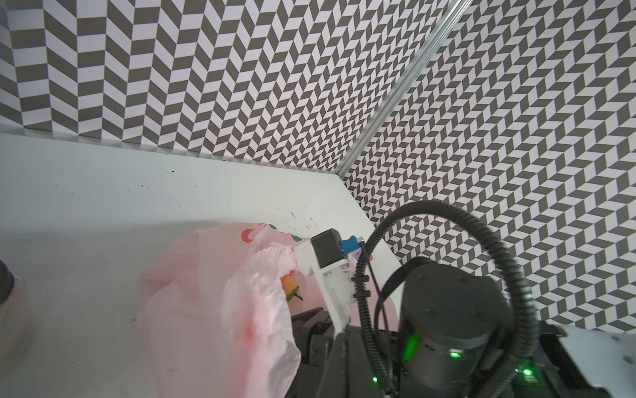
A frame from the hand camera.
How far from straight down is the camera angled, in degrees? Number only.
59
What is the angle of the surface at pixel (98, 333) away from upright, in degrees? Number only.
90
